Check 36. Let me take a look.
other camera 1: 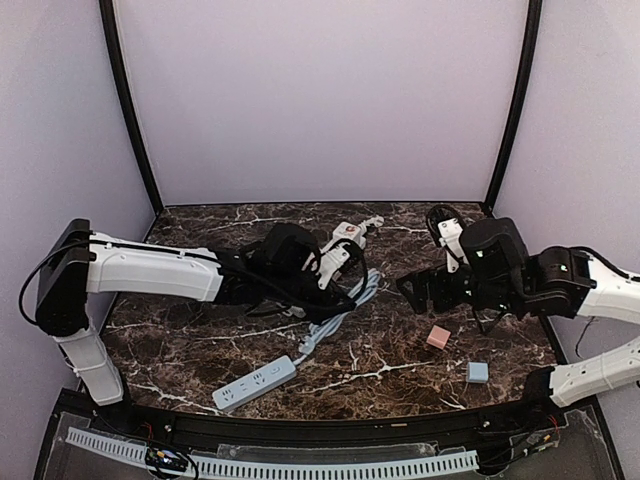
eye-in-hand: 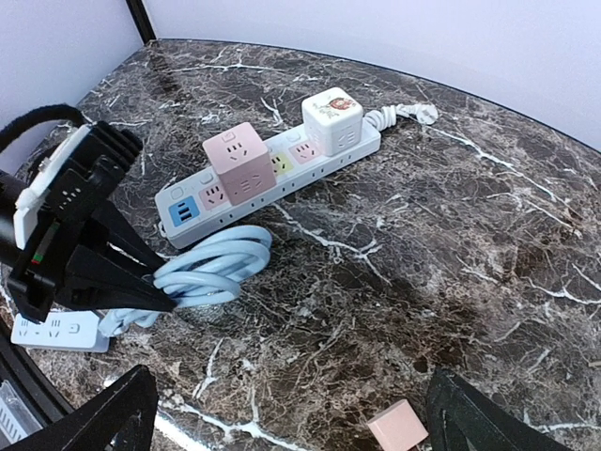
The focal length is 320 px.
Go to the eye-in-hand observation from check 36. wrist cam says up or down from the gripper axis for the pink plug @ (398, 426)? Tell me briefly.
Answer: That's a move down.
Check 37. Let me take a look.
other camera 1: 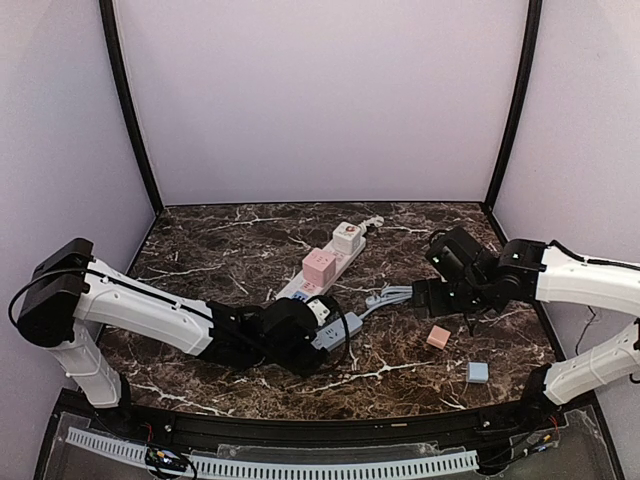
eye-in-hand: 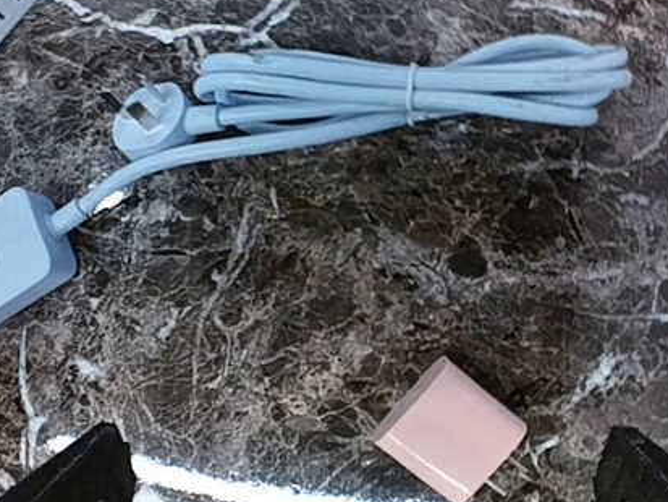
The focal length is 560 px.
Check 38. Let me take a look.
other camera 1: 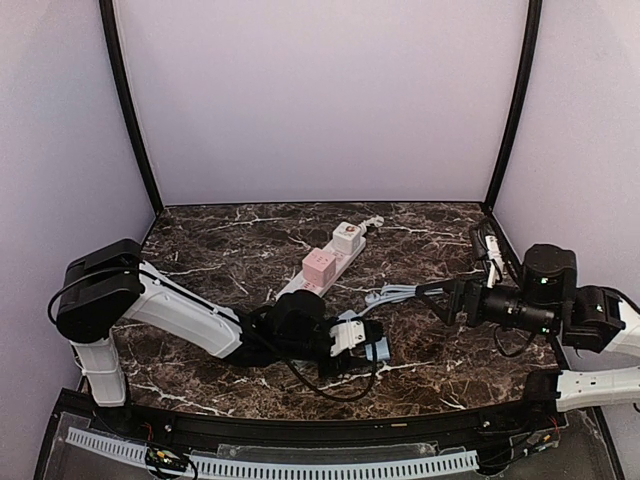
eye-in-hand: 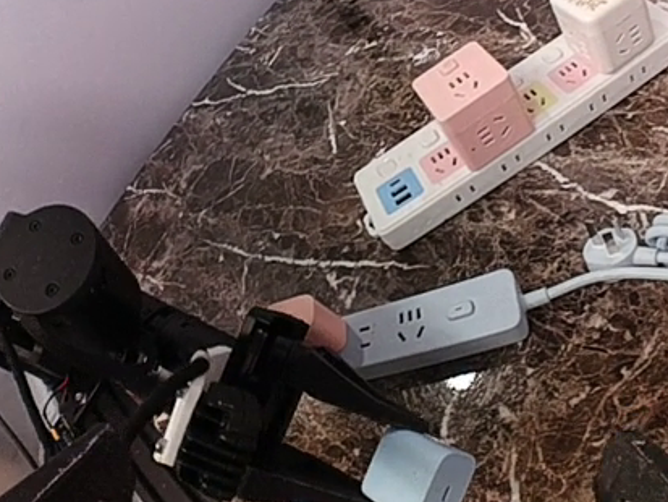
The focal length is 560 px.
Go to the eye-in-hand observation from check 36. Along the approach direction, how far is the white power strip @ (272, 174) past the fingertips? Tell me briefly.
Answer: It's 28.6 cm.
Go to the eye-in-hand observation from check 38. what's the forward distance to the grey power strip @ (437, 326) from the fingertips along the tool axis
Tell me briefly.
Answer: 21.3 cm forward.
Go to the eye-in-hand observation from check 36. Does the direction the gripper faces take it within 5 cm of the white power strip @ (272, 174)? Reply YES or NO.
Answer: YES
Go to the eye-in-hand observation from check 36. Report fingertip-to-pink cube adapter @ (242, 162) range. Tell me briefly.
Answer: My estimate: 26.1 cm.
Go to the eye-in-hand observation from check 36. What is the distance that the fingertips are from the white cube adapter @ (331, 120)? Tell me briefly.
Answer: That's about 30.2 cm.
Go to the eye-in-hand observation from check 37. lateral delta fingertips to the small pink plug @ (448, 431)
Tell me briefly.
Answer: My estimate is 3.0 cm right.
